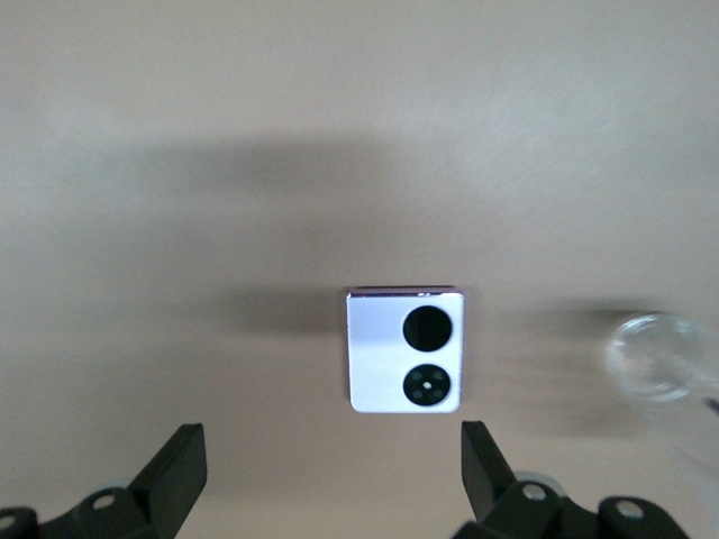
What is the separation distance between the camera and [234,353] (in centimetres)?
31.0

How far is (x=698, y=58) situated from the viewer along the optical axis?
0.785 feet

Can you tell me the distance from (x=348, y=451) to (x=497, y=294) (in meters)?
0.159

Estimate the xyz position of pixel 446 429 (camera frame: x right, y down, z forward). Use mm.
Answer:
(60, 114, 311)

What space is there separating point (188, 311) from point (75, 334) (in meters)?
0.091

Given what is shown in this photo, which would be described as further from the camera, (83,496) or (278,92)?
(83,496)

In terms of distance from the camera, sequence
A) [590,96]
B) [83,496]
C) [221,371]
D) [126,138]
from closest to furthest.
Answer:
[590,96]
[126,138]
[221,371]
[83,496]

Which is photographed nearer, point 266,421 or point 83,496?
point 266,421

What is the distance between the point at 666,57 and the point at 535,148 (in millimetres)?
83

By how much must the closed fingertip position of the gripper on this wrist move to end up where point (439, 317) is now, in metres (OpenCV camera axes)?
(0.061, -0.030, 0.119)

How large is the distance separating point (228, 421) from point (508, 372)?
0.206m

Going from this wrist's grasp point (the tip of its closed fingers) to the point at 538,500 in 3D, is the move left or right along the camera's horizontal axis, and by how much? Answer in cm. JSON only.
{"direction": "right", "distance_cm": 5.2}

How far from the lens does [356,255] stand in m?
0.285

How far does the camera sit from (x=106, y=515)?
0.098 metres

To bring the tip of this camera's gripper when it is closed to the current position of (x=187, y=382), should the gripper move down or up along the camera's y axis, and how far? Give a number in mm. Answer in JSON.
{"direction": "down", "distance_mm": 22}

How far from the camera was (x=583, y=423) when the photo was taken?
0.985 ft

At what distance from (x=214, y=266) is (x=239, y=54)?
13.5 centimetres

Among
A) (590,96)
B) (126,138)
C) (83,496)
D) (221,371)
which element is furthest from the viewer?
(83,496)

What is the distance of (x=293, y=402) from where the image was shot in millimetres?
315

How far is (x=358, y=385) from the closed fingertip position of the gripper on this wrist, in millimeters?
138

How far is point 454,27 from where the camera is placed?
9.70 inches

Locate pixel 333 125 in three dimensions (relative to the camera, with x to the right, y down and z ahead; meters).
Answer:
(-0.018, -0.089, 0.266)

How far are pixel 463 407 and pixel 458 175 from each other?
16.0cm

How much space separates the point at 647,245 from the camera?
266 mm

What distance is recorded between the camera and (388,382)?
296 mm

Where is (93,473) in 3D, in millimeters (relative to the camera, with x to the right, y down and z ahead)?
(-217, 163, 347)

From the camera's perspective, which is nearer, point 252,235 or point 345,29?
point 345,29
